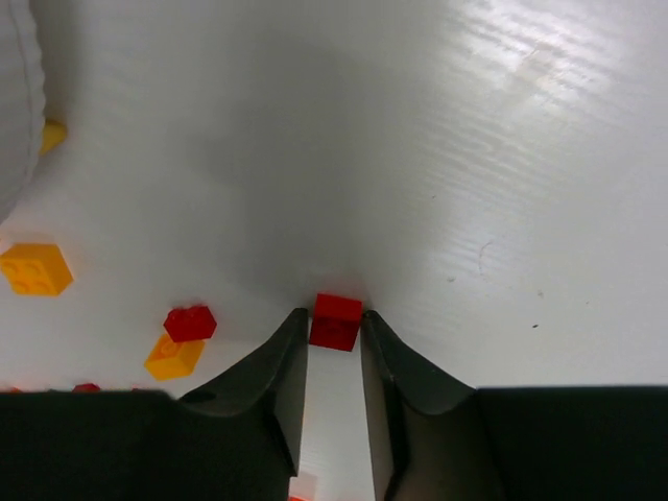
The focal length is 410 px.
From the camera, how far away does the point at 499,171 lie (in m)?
0.114

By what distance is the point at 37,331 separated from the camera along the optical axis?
0.552 ft

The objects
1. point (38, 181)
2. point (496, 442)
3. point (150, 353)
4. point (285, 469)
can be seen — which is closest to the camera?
point (496, 442)

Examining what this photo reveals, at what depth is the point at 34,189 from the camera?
130 millimetres

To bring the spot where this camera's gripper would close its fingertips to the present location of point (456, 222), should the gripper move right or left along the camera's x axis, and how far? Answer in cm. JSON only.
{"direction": "right", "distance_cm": 3.8}

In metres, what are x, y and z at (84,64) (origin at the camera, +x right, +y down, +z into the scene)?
(-0.068, -0.050, 0.107)

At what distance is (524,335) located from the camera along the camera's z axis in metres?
0.148

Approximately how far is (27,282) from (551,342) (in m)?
0.187

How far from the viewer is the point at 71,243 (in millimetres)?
141

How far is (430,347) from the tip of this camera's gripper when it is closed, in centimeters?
3.9

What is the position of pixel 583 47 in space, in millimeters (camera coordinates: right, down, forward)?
(57, -49, 95)

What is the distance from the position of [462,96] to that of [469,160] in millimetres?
17

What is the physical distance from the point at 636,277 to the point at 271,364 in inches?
4.62

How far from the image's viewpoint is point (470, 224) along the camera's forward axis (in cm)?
12.4

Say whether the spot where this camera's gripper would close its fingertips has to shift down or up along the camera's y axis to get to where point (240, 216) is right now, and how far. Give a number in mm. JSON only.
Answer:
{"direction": "up", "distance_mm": 34}

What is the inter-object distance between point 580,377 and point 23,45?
0.197 meters

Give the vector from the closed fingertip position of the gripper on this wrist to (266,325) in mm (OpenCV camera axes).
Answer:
(-26, 5, 6)

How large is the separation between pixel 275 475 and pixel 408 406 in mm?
32

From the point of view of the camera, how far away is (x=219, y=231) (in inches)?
5.24

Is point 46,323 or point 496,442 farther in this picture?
point 46,323

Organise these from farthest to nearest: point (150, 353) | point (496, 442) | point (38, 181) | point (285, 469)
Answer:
point (150, 353)
point (38, 181)
point (285, 469)
point (496, 442)

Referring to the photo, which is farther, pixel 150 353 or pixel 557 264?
pixel 150 353

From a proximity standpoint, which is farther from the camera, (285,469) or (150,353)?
(150,353)

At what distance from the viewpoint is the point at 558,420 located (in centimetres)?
3.2

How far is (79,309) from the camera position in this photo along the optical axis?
0.521 ft

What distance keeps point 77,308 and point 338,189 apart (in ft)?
0.380

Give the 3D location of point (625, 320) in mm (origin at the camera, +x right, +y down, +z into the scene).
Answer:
(98, 23, 140)
